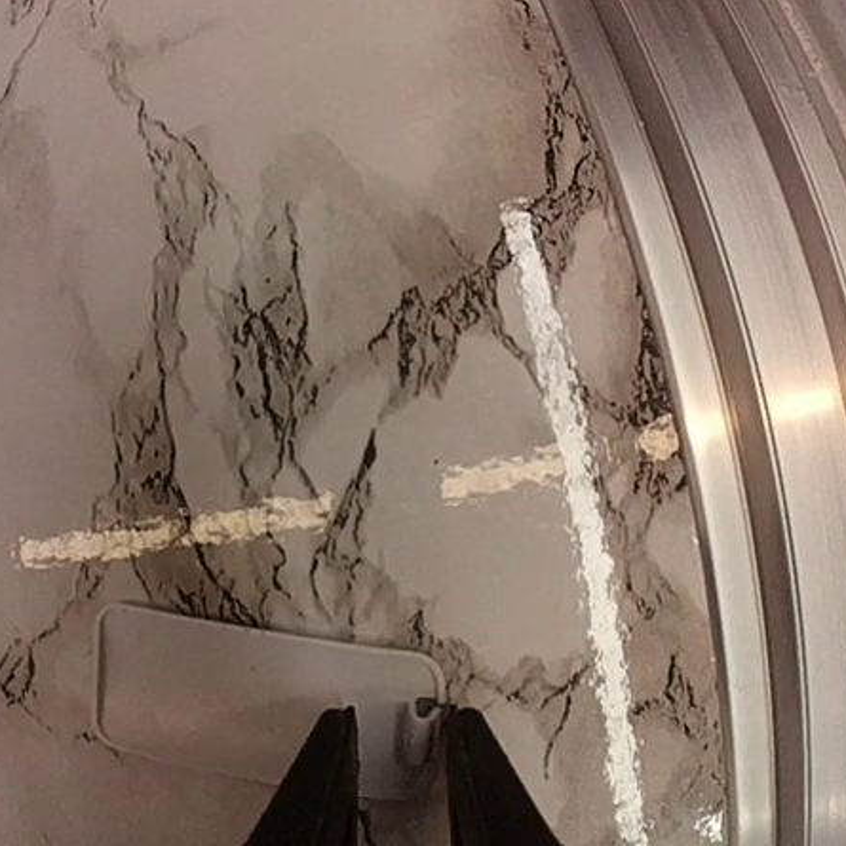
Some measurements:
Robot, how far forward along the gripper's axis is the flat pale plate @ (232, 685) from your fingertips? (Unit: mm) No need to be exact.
8 millimetres
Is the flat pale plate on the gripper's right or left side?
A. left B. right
A
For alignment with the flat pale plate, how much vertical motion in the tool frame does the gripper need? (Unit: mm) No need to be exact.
Up: 2 millimetres
